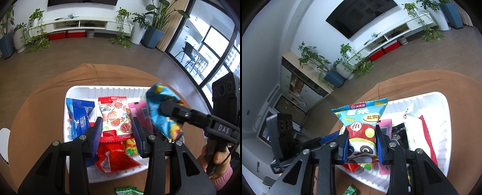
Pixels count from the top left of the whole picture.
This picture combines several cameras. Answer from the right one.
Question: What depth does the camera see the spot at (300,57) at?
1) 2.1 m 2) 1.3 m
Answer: 1

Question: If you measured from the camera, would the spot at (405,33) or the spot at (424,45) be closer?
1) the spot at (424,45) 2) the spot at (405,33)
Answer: 1

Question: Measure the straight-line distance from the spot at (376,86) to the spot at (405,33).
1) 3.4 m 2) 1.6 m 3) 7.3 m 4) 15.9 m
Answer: 2

